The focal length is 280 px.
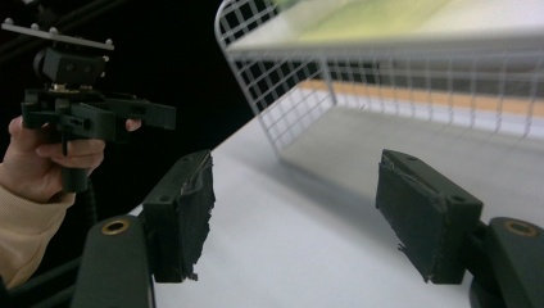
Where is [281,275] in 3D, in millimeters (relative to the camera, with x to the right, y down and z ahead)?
(11, 137, 314)

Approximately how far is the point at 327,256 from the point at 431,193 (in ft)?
0.855

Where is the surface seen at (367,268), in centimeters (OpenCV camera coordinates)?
(9.7, 11.6, 28.0)

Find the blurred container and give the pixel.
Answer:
(359, 18)

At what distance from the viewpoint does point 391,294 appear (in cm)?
25.3

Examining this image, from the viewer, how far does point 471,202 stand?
63 millimetres

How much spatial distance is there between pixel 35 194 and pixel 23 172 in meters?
0.030

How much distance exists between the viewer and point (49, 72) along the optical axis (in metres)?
0.272

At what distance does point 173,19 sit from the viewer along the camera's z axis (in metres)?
0.978

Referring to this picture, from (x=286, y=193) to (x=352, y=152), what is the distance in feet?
0.375

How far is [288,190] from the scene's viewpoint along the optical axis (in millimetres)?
414

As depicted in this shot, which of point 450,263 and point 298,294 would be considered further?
point 298,294

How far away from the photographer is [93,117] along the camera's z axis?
0.215m

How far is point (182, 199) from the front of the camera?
0.072m

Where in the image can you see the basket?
(288, 90)

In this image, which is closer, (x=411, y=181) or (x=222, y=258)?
(x=411, y=181)

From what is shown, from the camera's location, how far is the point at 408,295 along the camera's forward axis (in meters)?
0.247

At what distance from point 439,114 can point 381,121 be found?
0.079m

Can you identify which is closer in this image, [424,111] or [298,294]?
[298,294]
